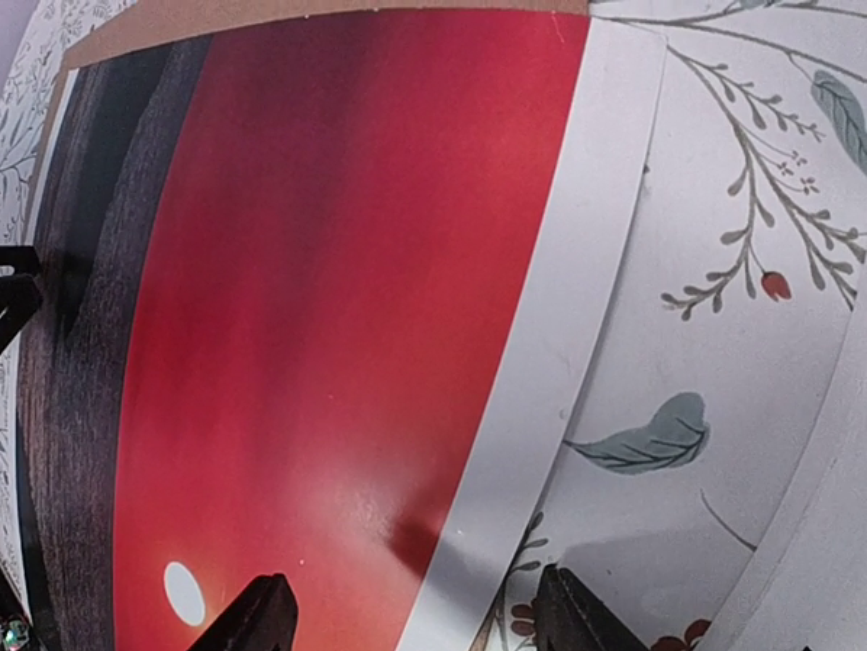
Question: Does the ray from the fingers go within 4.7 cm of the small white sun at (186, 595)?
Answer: no

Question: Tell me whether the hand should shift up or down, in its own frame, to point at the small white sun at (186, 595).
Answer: Down.

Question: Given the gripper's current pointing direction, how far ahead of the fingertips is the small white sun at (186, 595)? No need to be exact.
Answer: Approx. 4 cm.

